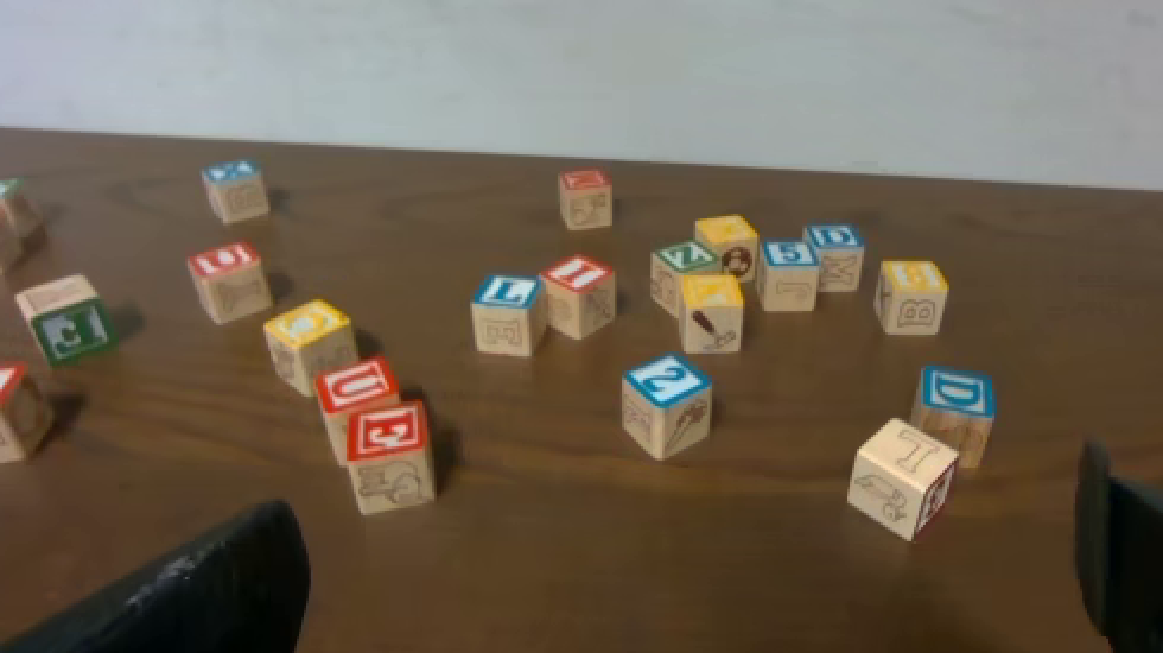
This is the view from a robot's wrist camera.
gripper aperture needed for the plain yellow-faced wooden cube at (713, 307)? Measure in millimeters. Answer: Best guess: 32 millimeters.
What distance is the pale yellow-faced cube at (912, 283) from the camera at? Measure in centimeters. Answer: Roughly 41.7 centimeters from the viewpoint.
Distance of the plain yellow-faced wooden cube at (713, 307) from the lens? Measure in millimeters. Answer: Somewhere near 394 millimeters.
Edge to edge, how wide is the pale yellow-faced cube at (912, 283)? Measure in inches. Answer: 1.4 inches, roughly.
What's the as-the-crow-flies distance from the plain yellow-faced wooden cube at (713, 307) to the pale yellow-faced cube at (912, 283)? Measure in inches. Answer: Looks like 4.4 inches.
